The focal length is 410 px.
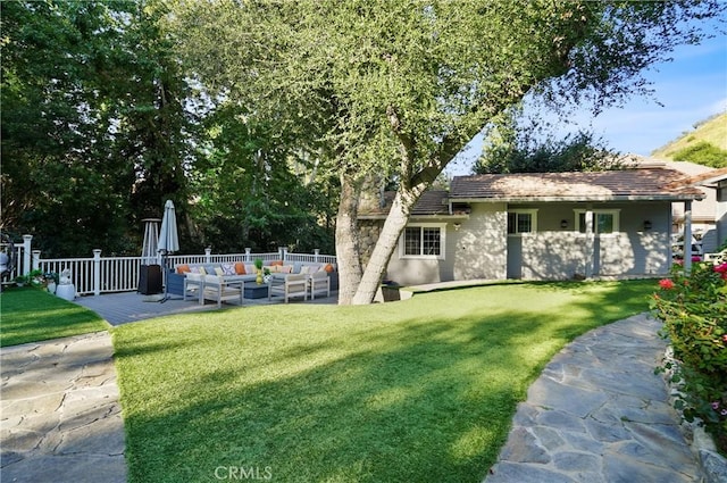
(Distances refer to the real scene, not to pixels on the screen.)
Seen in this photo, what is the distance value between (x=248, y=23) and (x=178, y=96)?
801cm

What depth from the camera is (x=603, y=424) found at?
3395 mm

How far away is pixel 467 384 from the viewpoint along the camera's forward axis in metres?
4.07

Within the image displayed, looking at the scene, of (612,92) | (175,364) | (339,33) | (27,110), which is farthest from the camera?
(27,110)

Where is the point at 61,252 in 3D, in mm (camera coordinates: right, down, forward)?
(-10244, 386, 13898)

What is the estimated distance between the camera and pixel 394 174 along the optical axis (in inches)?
399

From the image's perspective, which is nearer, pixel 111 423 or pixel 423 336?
pixel 111 423

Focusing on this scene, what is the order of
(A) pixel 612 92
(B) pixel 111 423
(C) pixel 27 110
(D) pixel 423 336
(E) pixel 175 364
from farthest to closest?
(C) pixel 27 110, (A) pixel 612 92, (D) pixel 423 336, (E) pixel 175 364, (B) pixel 111 423

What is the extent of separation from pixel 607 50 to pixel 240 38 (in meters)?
8.33

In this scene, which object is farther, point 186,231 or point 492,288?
point 186,231

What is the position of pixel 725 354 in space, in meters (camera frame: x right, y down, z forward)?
(2.36, 0.73, 2.67)

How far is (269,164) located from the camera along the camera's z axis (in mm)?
19078

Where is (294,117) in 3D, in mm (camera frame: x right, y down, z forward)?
(-1768, -3184, 10523)

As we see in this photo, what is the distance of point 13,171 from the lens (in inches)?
525

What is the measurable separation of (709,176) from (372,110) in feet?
40.7

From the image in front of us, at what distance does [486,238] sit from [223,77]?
9523 millimetres

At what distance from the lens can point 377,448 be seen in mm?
2893

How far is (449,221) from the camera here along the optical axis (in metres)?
14.2

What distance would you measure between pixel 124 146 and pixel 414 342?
15.1m

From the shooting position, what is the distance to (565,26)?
7.55 metres

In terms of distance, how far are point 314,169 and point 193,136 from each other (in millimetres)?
5327

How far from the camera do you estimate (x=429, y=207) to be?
14.9 metres
